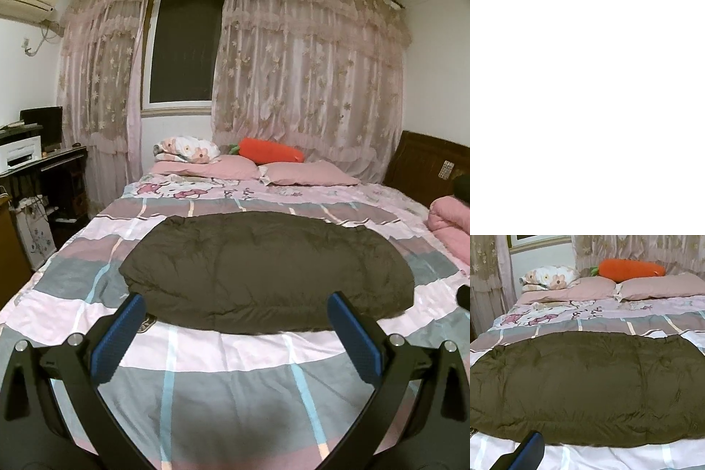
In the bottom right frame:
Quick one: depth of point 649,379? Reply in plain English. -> The depth at point 649,379 is 38.5 cm.
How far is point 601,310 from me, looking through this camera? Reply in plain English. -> The distance between the camera and point 601,310 comes out to 110.3 cm.
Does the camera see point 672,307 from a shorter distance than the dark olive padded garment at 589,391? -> no
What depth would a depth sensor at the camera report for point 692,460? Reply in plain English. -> Relative to the camera, point 692,460 sits at a depth of 31.6 cm.
